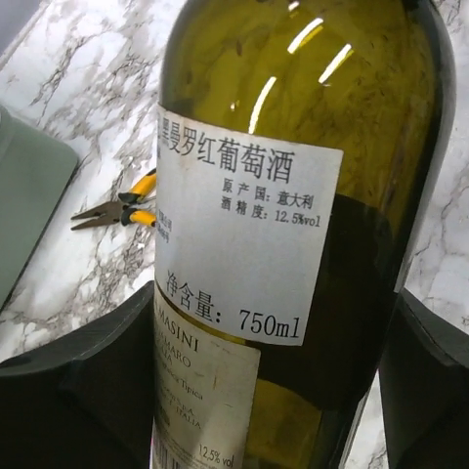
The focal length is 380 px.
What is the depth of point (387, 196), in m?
0.08
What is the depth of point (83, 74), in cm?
43.5
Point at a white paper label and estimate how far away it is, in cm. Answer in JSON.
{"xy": [244, 200], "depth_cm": 7.7}
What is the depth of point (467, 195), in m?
0.32
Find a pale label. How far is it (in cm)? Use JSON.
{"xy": [205, 383], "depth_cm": 9.3}
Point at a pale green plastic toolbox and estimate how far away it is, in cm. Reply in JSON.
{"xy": [25, 168], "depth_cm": 36.1}
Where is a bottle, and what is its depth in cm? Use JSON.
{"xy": [305, 109], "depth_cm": 7.3}
